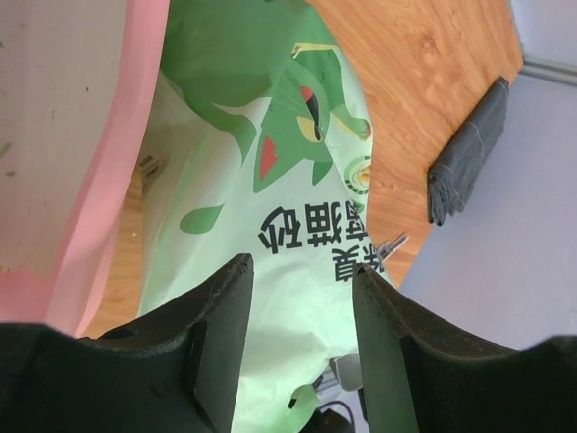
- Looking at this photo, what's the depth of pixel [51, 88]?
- Depth: 22.5 cm.
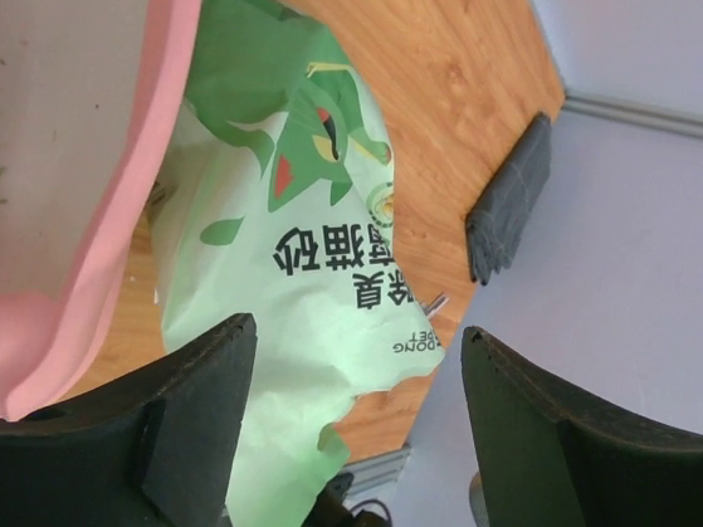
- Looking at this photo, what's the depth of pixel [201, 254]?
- Depth: 23.3 cm.
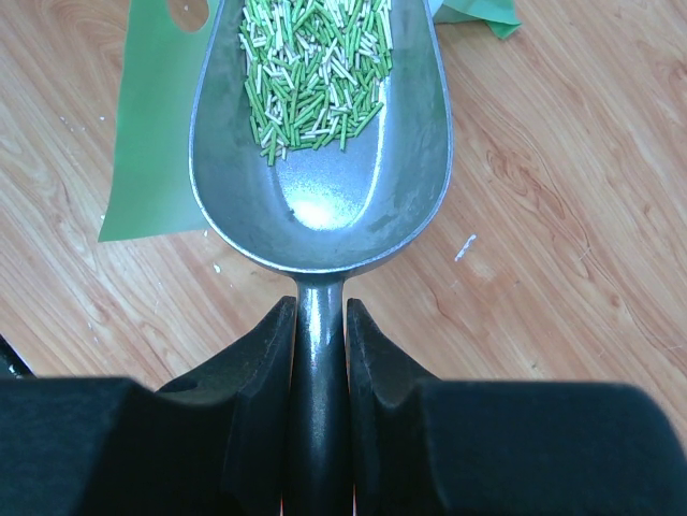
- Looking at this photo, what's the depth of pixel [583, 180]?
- Depth: 34.2 cm.
